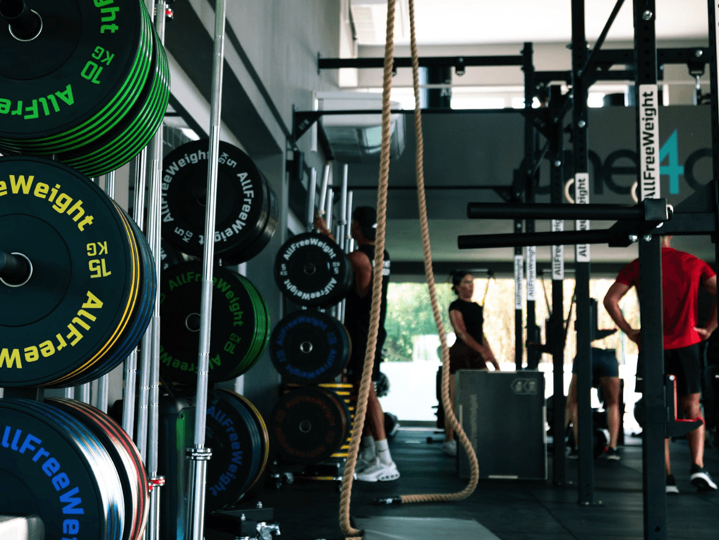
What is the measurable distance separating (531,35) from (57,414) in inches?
449

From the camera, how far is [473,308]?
20.4 feet

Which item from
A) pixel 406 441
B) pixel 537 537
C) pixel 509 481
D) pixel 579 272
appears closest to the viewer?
pixel 537 537

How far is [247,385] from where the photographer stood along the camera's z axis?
4.57m

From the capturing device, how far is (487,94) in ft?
34.6

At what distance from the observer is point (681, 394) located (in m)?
4.13

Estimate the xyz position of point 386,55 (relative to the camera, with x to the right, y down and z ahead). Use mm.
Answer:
(57, -457, 1875)

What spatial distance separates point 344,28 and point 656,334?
7837mm

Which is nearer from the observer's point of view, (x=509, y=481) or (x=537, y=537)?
(x=537, y=537)

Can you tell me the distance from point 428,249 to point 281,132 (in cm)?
324

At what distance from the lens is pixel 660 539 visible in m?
2.63

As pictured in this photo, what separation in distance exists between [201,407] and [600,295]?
10073mm

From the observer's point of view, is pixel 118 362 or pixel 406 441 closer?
pixel 118 362

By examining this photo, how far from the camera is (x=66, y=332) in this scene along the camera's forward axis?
1382 millimetres

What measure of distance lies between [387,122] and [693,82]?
7.47m

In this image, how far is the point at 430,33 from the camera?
11689 millimetres

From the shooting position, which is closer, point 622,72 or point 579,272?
point 579,272

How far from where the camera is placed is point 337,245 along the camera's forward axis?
4502 millimetres

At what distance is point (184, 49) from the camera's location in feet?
10.9

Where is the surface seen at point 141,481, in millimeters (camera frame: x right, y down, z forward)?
(-375, 363, 1503)

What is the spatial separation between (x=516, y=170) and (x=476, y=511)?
397 centimetres

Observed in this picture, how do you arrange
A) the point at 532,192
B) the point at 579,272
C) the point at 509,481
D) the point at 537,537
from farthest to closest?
1. the point at 532,192
2. the point at 509,481
3. the point at 579,272
4. the point at 537,537

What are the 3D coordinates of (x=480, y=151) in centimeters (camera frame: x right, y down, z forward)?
(106, -104, 781)
